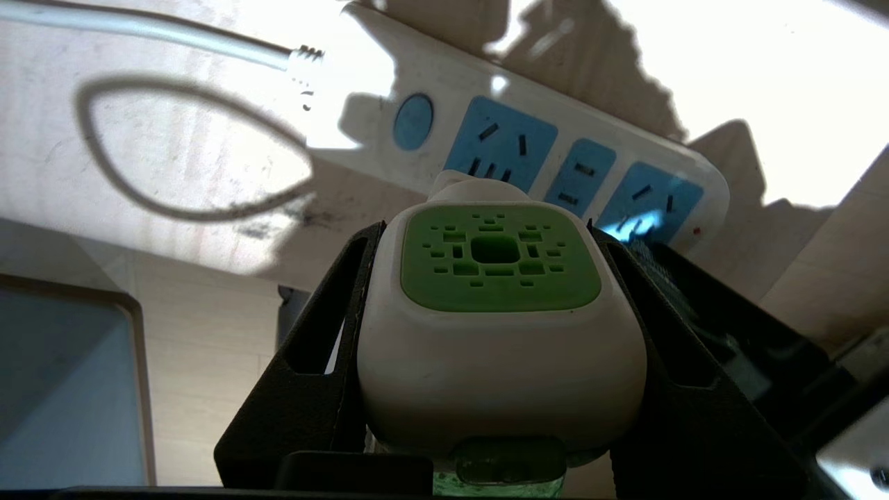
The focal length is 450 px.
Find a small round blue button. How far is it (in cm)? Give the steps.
Pixel: (414, 113)
Endpoints: (406, 150), (420, 93)
Apparent span = √((420 − 406)² + (150 − 93)²) = 59 px
Real span ≈ 2.0 cm
Depth = focal length × real span / apparent span = 450 × 2.0 / 59 = 15.3 cm
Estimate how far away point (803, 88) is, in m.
0.191
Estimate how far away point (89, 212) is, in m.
0.195
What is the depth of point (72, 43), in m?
0.163
